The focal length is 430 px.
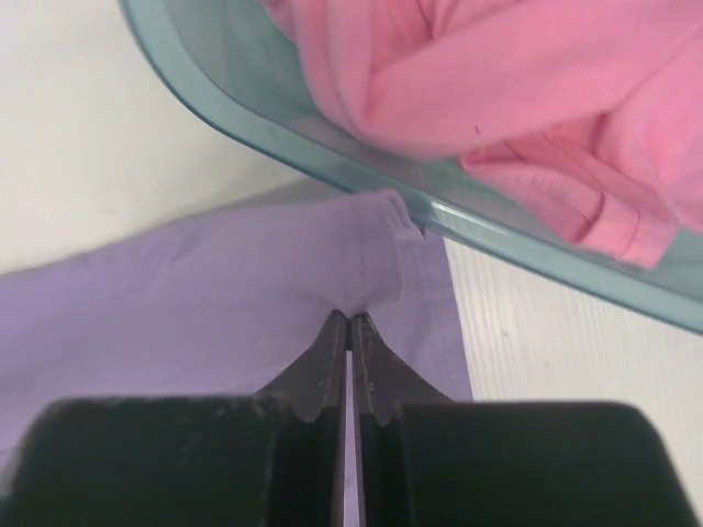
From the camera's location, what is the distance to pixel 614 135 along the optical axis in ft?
0.679

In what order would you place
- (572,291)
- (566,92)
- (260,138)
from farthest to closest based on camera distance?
(572,291) → (566,92) → (260,138)

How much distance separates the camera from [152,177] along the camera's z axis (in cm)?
26.1

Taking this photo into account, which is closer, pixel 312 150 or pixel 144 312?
pixel 312 150

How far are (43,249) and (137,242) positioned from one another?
6.9cm

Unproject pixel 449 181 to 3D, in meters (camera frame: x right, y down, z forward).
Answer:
(0.048, -0.043, 0.210)

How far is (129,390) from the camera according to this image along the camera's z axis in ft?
0.939

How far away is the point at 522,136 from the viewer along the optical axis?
0.702 feet

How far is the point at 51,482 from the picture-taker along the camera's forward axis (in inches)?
1.18

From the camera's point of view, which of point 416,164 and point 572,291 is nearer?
point 416,164

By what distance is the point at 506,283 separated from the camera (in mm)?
262

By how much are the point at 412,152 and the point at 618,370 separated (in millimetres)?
199

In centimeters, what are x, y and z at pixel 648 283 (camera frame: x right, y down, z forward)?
(12.6, 0.6, 18.0)

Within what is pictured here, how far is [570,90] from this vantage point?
0.197 meters

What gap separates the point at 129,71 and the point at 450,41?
0.594 feet

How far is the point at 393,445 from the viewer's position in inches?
1.36

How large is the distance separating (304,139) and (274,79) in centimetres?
7.4
